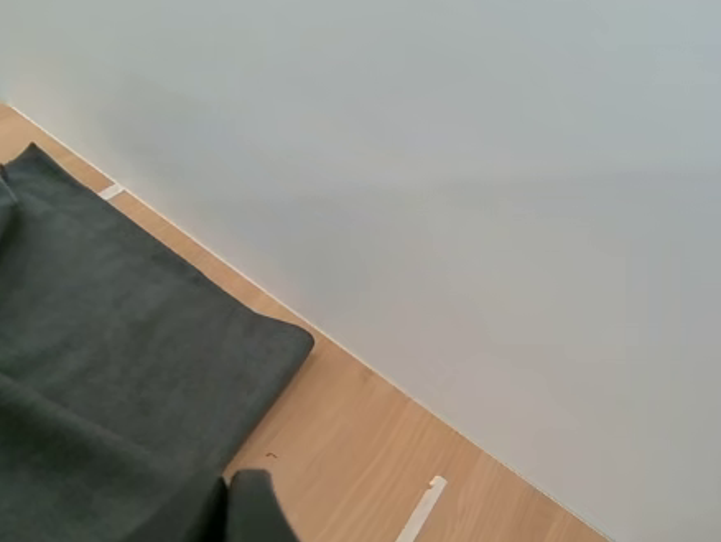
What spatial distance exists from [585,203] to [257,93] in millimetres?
275

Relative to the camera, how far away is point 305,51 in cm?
50.1

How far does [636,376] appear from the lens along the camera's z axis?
48.9 centimetres

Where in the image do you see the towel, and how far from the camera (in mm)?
(22, 351), 493 mm

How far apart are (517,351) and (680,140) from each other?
0.666ft

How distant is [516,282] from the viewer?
50.4 centimetres

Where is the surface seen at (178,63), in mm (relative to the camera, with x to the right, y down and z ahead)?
(-162, -183, 569)

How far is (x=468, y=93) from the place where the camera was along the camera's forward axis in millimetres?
453

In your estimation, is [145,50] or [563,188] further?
[145,50]

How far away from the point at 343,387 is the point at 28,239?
0.328 metres

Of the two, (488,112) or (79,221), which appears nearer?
(488,112)

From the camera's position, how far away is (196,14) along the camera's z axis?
535mm

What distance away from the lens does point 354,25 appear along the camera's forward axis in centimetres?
47.1

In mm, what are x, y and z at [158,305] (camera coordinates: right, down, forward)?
(-188, 32, 580)

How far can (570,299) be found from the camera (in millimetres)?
486

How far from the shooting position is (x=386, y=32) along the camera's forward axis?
462 mm

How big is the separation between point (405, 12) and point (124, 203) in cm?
37.0

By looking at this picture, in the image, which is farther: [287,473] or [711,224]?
[287,473]
